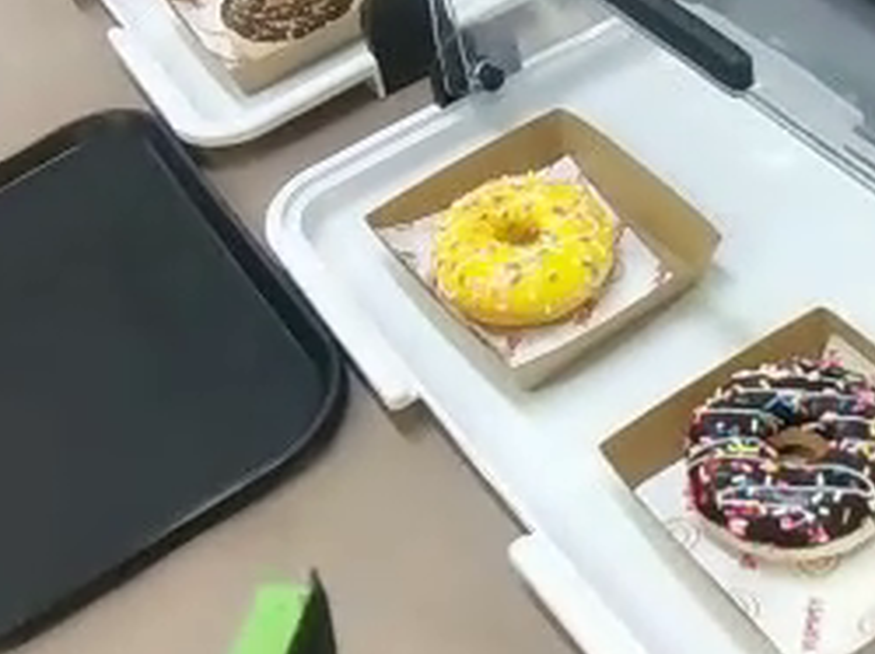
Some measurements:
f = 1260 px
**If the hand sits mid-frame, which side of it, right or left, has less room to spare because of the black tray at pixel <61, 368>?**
Left

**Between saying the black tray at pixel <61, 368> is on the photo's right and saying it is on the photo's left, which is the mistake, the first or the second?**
The first

